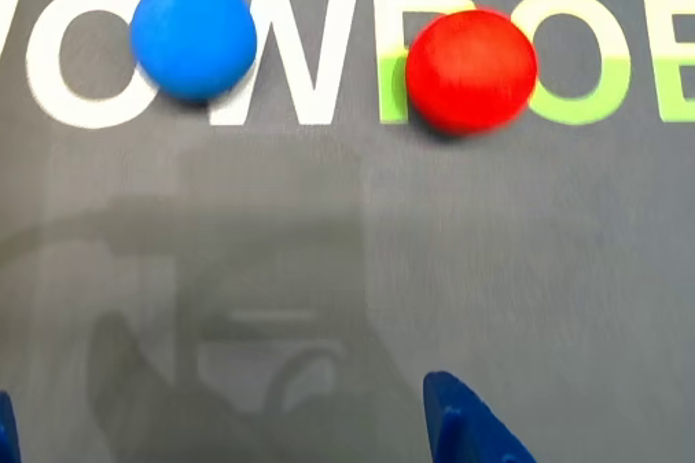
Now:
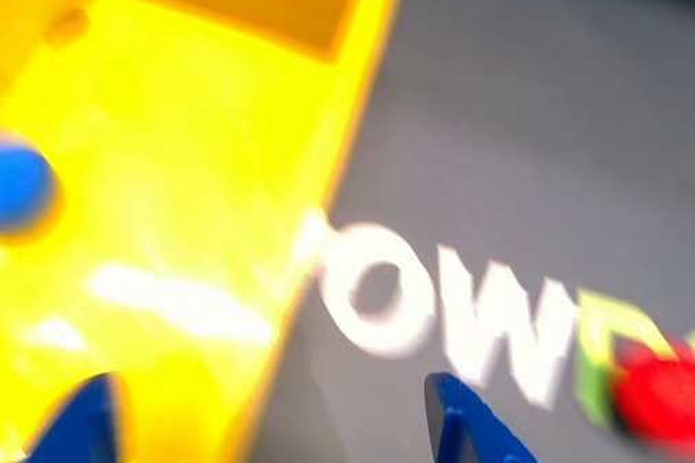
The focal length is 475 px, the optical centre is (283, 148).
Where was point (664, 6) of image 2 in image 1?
out of view
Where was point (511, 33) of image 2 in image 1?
out of view
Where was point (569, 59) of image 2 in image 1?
out of view
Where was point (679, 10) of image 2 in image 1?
out of view
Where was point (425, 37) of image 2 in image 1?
out of view
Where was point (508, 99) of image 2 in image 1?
out of view
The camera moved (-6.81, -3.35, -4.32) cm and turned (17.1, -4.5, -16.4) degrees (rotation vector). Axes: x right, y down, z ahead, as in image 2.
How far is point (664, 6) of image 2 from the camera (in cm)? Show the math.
Match in image 1: out of view, so can't triangulate
Depth by eye ~ 26.2 cm
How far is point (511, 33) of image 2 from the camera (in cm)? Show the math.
Match in image 1: out of view, so can't triangulate
Depth by eye ~ 24.7 cm
